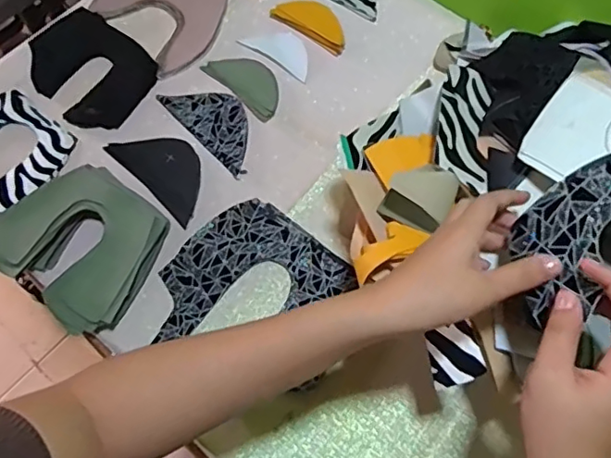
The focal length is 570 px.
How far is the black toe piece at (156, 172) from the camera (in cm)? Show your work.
Edge pixels: (105, 145), (187, 226)
Real size ≈ 13.6 cm
Apparent size = √((187 - 105)² + (226 - 145)²) = 115 px
Depth = focal length · real size / apparent size = 570 · 13.6 / 115 = 67.4 cm
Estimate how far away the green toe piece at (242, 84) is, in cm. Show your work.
Edge pixels: (210, 61), (273, 116)
Real size ≈ 10.7 cm
Apparent size = √((273 - 210)² + (116 - 61)²) = 84 px
Depth = focal length · real size / apparent size = 570 · 10.7 / 84 = 72.6 cm
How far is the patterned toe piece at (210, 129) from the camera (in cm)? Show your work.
Edge pixels: (157, 95), (238, 177)
Real size ≈ 14.1 cm
Apparent size = √((238 - 157)² + (177 - 95)²) = 115 px
Depth = focal length · real size / apparent size = 570 · 14.1 / 115 = 69.9 cm
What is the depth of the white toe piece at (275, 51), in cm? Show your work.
Edge pixels: (239, 40), (305, 82)
Real size ≈ 10.3 cm
Apparent size = √((305 - 239)² + (82 - 40)²) = 78 px
Depth = focal length · real size / apparent size = 570 · 10.3 / 78 = 75.3 cm
